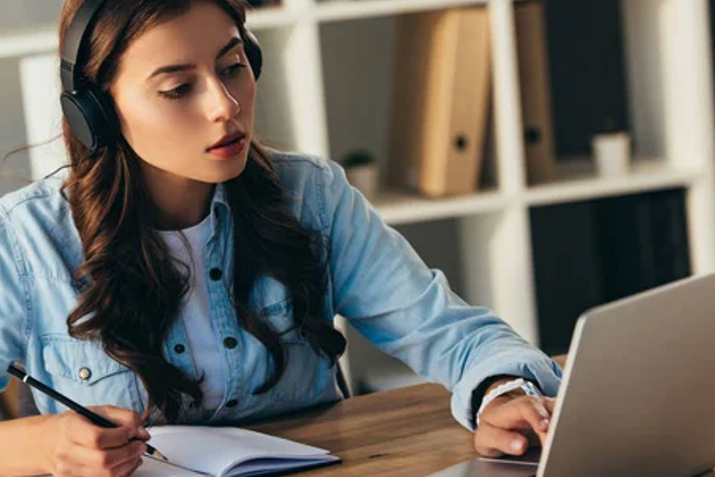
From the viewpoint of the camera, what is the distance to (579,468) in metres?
1.23

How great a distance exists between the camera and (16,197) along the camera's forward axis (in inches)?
74.6

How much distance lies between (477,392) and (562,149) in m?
2.09

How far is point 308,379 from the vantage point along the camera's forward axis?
192 cm

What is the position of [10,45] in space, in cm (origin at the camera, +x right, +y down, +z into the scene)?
(-70, -39, 293)

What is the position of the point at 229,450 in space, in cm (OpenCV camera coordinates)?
(-14, 23, 154)

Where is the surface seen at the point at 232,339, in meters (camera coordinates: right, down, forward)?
(-0.16, 0.13, 1.86)

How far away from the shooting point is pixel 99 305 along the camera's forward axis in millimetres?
1812

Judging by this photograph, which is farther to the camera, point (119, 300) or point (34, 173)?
point (34, 173)

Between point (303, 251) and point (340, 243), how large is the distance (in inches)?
2.6

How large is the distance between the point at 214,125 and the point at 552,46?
202 cm

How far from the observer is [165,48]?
1777 mm

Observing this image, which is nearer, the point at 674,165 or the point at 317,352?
the point at 317,352

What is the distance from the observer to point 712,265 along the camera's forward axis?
11.1 feet

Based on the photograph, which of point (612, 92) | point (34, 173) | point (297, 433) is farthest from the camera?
point (612, 92)

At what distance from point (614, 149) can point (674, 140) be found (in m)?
0.15

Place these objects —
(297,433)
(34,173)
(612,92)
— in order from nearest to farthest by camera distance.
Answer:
(297,433)
(34,173)
(612,92)

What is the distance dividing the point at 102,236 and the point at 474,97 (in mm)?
1525

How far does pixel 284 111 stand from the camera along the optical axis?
10.5 feet

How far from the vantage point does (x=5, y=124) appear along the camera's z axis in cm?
332

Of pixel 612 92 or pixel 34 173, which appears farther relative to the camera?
pixel 612 92

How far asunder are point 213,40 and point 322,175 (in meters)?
0.30

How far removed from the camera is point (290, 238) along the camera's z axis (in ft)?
6.33
